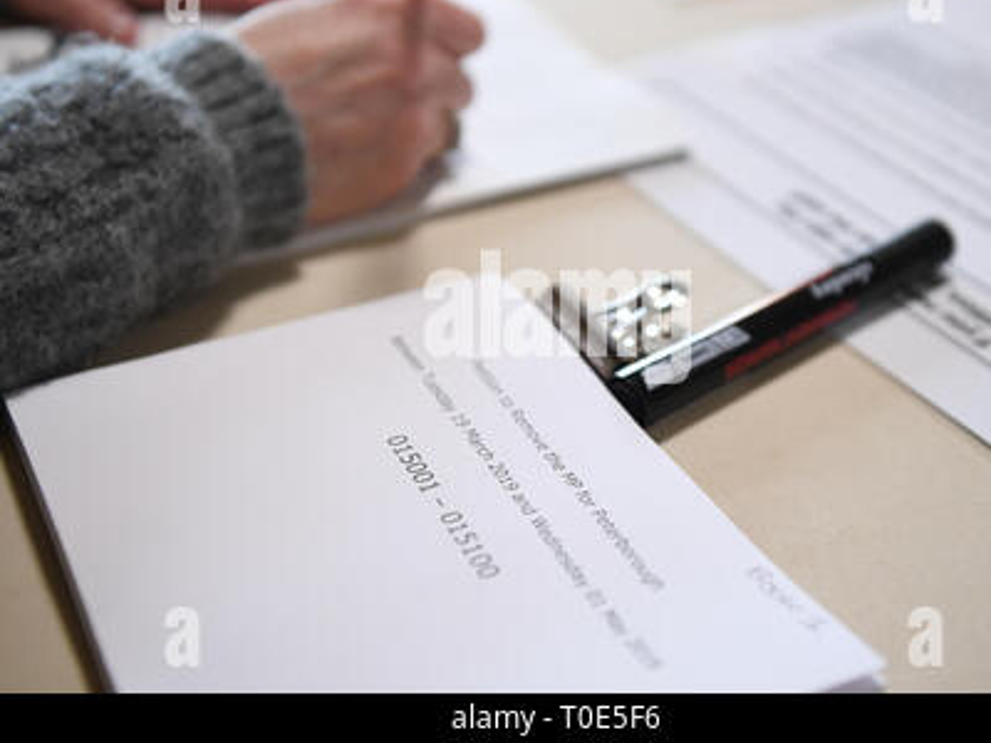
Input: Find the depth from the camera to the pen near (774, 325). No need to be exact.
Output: ~49 cm
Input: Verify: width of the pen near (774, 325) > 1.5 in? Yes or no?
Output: No
